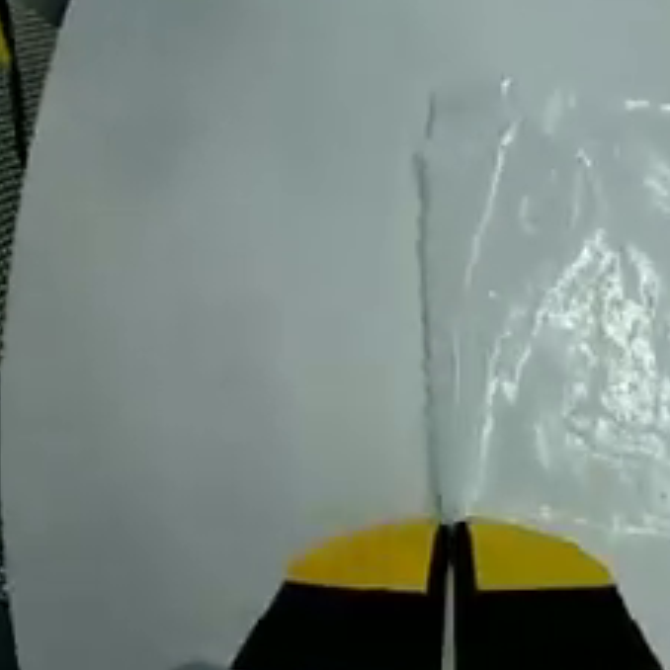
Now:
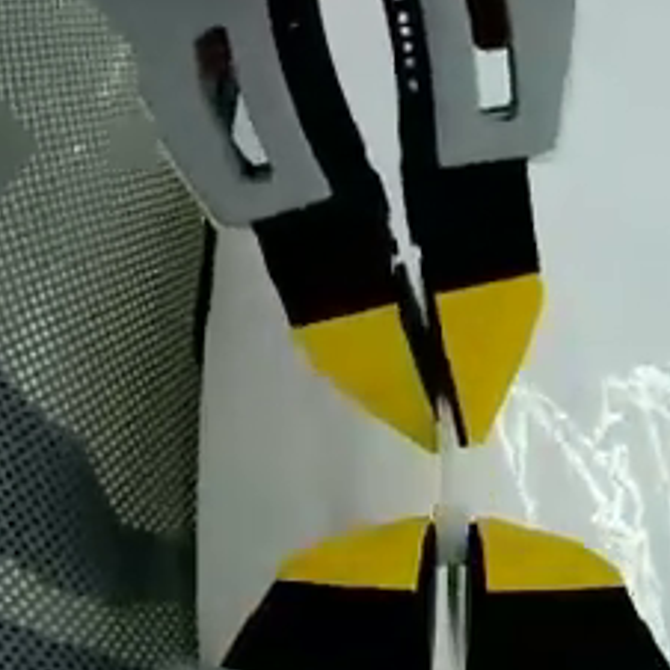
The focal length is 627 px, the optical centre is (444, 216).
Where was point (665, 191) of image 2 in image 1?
out of view
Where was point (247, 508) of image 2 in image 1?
[51, 342]
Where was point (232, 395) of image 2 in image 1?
[45, 236]
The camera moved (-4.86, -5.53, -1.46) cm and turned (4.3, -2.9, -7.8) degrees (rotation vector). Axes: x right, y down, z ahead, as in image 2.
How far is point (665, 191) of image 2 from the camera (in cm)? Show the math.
In image 1: out of view, so can't triangulate
Estimated depth ≈ 24.9 cm
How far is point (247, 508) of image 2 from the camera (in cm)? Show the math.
In image 1: (51, 342)
Lens distortion: too large to triangulate
Estimated depth ≈ 16.6 cm
